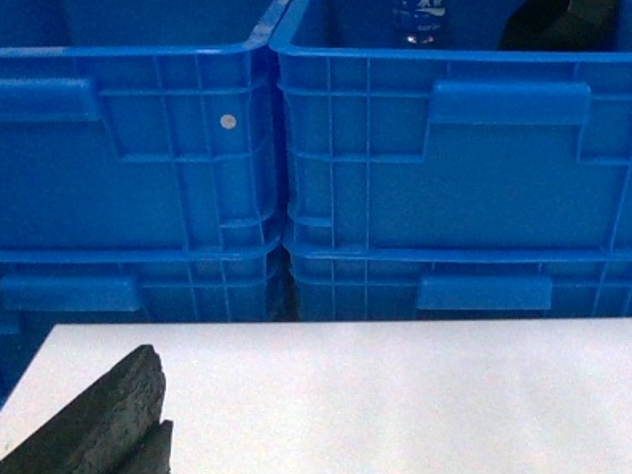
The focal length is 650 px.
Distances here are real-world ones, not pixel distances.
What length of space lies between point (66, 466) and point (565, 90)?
15.20 inches

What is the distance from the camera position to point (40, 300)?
1.669 ft

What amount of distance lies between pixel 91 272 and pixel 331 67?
0.799ft

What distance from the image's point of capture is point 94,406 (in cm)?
8.7

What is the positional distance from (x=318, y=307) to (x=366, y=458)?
157 millimetres

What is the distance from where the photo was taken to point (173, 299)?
1.691 ft

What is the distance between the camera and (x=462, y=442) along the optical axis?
39.5 centimetres

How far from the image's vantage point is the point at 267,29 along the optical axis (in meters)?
0.45

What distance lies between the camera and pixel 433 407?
42.0 cm

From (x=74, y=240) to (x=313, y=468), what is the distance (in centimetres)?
24.8

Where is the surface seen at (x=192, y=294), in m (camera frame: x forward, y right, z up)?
(0.509, -0.094, -0.044)

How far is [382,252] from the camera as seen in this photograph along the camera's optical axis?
485mm

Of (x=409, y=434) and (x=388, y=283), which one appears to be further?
(x=388, y=283)

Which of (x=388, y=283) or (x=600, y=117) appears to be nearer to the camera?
(x=600, y=117)

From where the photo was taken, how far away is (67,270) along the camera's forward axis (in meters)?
0.51

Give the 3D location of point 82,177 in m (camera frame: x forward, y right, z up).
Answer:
(0.465, -0.162, 0.042)

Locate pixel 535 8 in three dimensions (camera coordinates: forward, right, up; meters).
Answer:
(0.670, 0.237, 0.248)

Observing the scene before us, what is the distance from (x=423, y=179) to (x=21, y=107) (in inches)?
10.55

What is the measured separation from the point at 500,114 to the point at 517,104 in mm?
13

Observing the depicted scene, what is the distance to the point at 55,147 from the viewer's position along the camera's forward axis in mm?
452
